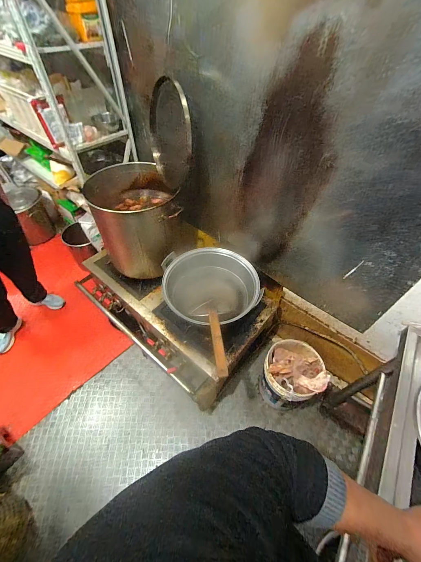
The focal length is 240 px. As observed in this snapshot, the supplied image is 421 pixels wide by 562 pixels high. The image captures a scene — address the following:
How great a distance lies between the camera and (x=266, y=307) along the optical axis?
4.578ft

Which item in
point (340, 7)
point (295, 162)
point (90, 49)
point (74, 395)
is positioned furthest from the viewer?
point (74, 395)

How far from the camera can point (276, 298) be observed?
4.594 feet

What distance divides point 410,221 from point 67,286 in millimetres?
2111

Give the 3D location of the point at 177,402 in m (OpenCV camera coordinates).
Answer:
(-0.201, 0.733, 1.477)

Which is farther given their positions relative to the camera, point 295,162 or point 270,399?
point 270,399

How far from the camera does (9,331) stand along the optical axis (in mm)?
1660

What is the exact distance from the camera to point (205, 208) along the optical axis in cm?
149.0

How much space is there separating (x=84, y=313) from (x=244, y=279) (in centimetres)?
130.7

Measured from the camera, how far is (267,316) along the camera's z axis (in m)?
1.40

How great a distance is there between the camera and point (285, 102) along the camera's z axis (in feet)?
2.84

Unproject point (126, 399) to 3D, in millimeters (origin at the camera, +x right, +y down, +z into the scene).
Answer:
(-504, 707, 1464)

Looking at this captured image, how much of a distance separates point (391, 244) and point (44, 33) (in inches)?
63.93

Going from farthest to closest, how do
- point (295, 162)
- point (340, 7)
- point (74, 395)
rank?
1. point (74, 395)
2. point (295, 162)
3. point (340, 7)

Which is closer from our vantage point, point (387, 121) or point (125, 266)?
point (387, 121)

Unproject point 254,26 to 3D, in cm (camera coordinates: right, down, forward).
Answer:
(14.5, -84.4, 81.1)

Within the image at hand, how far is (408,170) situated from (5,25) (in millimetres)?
1628

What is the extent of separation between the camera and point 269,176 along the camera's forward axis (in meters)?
1.05

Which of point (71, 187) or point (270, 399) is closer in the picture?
point (270, 399)

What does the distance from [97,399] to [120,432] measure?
243 millimetres

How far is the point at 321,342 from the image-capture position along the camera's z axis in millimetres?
1443

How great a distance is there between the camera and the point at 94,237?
1.75 m

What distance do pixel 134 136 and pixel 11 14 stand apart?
647 millimetres
